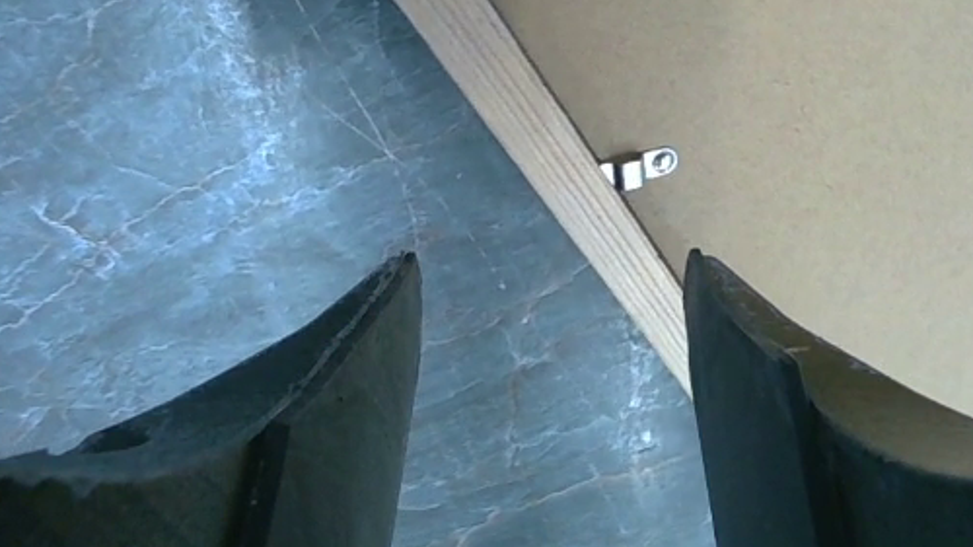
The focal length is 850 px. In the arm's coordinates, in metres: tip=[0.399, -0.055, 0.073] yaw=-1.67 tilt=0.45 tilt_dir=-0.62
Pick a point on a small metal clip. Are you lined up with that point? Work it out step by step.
Small metal clip: pixel (650, 164)
Spot straight below the gripper: (499, 138)
Error right in the picture ≈ 0.039 m
Error up in the picture ≈ -0.013 m
Picture right, in the arm's axes = (cos(yaw), sin(yaw)) = (cos(-1.67), sin(-1.67)) = (-0.099, -0.995)
Picture up, in the arm's axes = (-sin(yaw), cos(yaw)) = (0.995, -0.099)
Move = error right * picture right + error up * picture up = 0.039 * (-0.099, -0.995) + (-0.013) * (0.995, -0.099) = (-0.017, -0.038) m
Target = tip + move = (0.399, -0.055) + (-0.017, -0.038) = (0.382, -0.093) m
Length of the move = sqrt((-0.017)^2 + (-0.038)^2) = 0.042 m
Lined up (within 0.02 m)? 0.042 >= 0.02, so no
